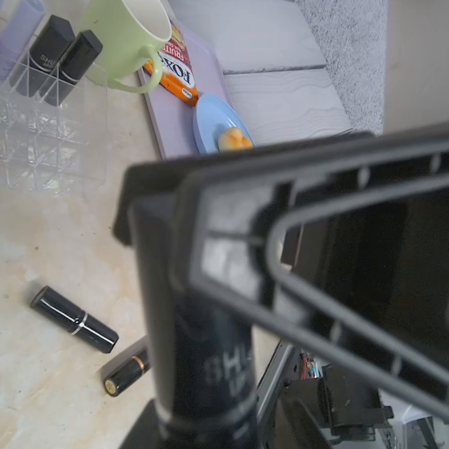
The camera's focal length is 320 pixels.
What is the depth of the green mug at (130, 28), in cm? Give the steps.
True size ≈ 9.8 cm
Edges: (81, 18), (169, 37)
Size in the image = sqrt((169 - 81)^2 + (37 - 18)^2) = 90 px
Distance from the camera = focal length * true size / size in the image = 320 * 9.8 / 90 = 34.8 cm
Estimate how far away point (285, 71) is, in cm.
66.4
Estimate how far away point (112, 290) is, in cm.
31.9
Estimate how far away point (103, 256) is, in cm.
32.4
